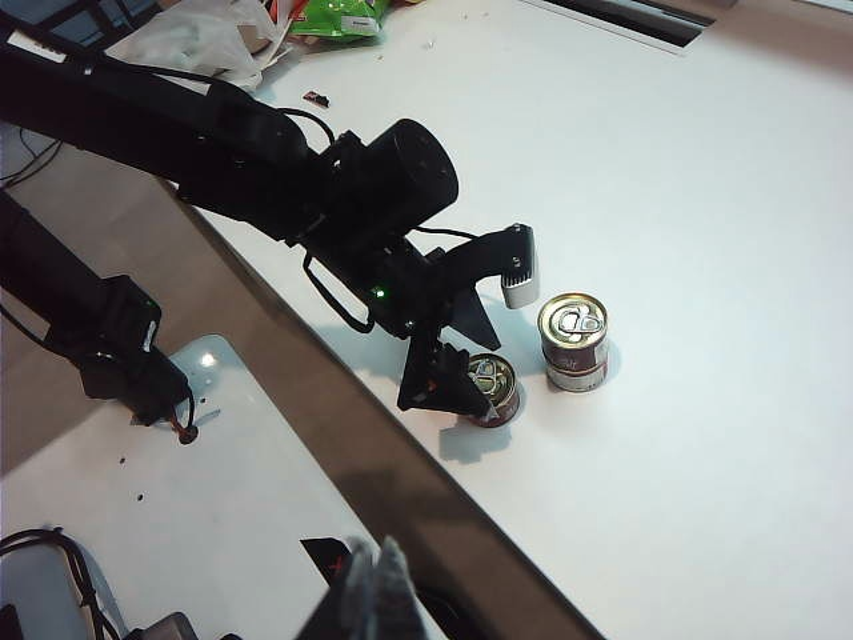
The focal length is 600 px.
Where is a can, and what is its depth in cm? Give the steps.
Position in the image: (493, 374)
Edges: (493, 355), (493, 427)
Size in the image = 427 - 355 = 72 px
Actual size ≈ 6.1 cm
Distance = focal length * actual size / size in the image = 600 * 6.1 / 72 = 50.8 cm
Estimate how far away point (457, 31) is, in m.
0.89
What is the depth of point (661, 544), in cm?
44.1
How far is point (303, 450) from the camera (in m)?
0.56
